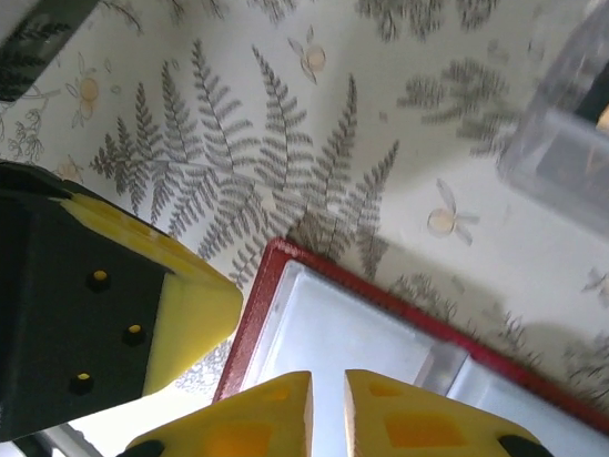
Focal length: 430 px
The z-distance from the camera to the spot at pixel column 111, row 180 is 21.8 cm.
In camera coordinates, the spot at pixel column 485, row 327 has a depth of 14.0 cm.
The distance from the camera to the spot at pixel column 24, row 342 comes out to 10.6 cm.
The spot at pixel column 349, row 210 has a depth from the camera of 15.8 cm.
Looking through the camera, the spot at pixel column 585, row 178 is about 12.0 cm away.
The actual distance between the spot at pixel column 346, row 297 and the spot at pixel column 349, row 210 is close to 3.2 cm.
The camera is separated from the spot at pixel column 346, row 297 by 15.3 cm.
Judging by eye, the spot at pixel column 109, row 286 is 11.1 cm from the camera.
